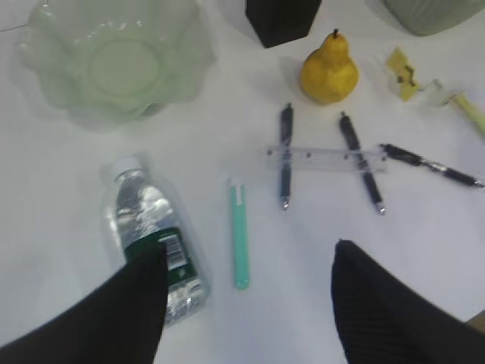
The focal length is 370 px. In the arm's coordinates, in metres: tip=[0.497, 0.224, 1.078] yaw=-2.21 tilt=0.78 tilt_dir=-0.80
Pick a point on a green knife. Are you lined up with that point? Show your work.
Green knife: pixel (239, 233)
Going straight down, the gripper lands at: (202, 310)
Offset right in the picture ~ 0.038 m
Offset up in the picture ~ 0.082 m
Picture right, in the arm's axes = (cos(yaw), sin(yaw)) = (cos(-2.21), sin(-2.21)) = (-0.597, -0.803)
Picture up, in the arm's axes = (-sin(yaw), cos(yaw)) = (0.803, -0.597)
Move = offset right * picture right + offset up * picture up = 0.038 * (-0.597, -0.803) + 0.082 * (0.803, -0.597) = (0.043, -0.079) m
New position = tip + move = (0.497, 0.224) + (0.043, -0.079) = (0.540, 0.145) m
Length of the move = sqrt(0.043**2 + (-0.079)**2) = 0.090 m
Lined up (within 0.02 m)? 0.090 >= 0.02, so no
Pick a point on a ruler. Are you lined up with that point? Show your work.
Ruler: pixel (326, 158)
Going straight down, the gripper lands at: (202, 310)
Offset right in the picture ~ 0.148 m
Offset up in the picture ~ 0.183 m
Picture right, in the arm's axes = (cos(yaw), sin(yaw)) = (cos(-2.21), sin(-2.21)) = (-0.597, -0.803)
Picture up, in the arm's axes = (-sin(yaw), cos(yaw)) = (0.803, -0.597)
Move = offset right * picture right + offset up * picture up = 0.148 * (-0.597, -0.803) + 0.183 * (0.803, -0.597) = (0.059, -0.228) m
New position = tip + move = (0.497, 0.224) + (0.059, -0.228) = (0.556, -0.004) m
Length of the move = sqrt(0.059**2 + (-0.228)**2) = 0.236 m
Lined up (within 0.02 m)? 0.236 >= 0.02, so no
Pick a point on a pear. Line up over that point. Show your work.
Pear: pixel (329, 70)
Going straight down, the gripper lands at: (202, 310)
Offset right in the picture ~ 0.140 m
Offset up in the picture ~ 0.277 m
Picture right, in the arm's axes = (cos(yaw), sin(yaw)) = (cos(-2.21), sin(-2.21)) = (-0.597, -0.803)
Picture up, in the arm's axes = (-sin(yaw), cos(yaw)) = (0.803, -0.597)
Move = offset right * picture right + offset up * picture up = 0.140 * (-0.597, -0.803) + 0.277 * (0.803, -0.597) = (0.139, -0.278) m
New position = tip + move = (0.497, 0.224) + (0.139, -0.278) = (0.636, -0.054) m
Length of the move = sqrt(0.139**2 + (-0.278)**2) = 0.311 m
Lined up to begin with (within 0.02 m)? 0.311 >= 0.02, so no
